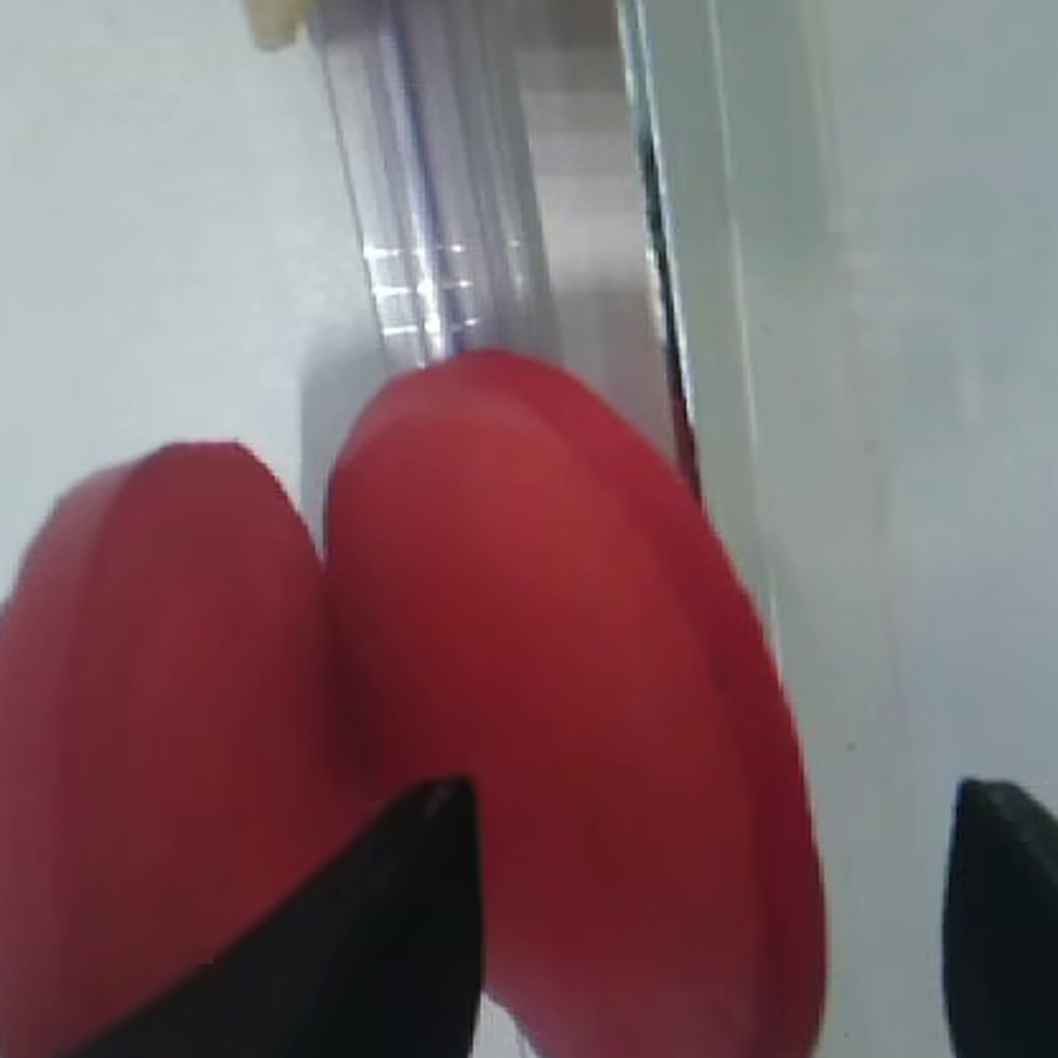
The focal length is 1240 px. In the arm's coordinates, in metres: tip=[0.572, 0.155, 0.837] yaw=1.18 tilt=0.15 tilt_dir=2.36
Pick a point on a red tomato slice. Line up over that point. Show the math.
Red tomato slice: pixel (535, 654)
Where the gripper would land: (714, 829)
Offset right in the picture ≈ -0.017 m
Offset up in the picture ≈ 0.020 m
Picture right, in the arm's axes = (cos(yaw), sin(yaw)) = (cos(1.18), sin(1.18)) = (0.381, 0.925)
Picture up, in the arm's axes = (-sin(yaw), cos(yaw)) = (-0.925, 0.381)
Move = offset right × picture right + offset up × picture up = -0.017 × (0.381, 0.925) + 0.020 × (-0.925, 0.381) = (-0.025, -0.008) m
New position = tip + move = (0.572, 0.155) + (-0.025, -0.008) = (0.547, 0.147) m
Distance to move = √((-0.025)² + (-0.008)²) = 0.026 m
Already lined up (within 0.02 m)? 0.026 ≥ 0.02, so no
